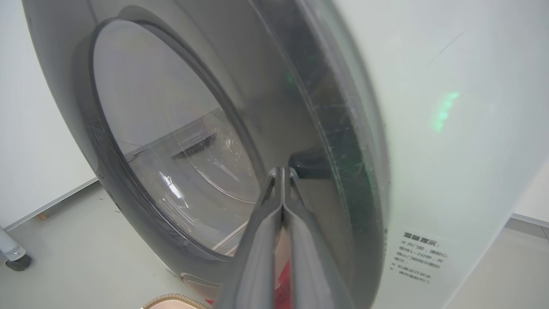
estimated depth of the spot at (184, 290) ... 55.8cm
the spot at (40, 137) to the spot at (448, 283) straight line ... 113.2cm
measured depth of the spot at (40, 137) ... 71.2cm
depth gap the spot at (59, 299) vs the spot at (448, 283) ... 39.9cm
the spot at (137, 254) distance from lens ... 65.5cm
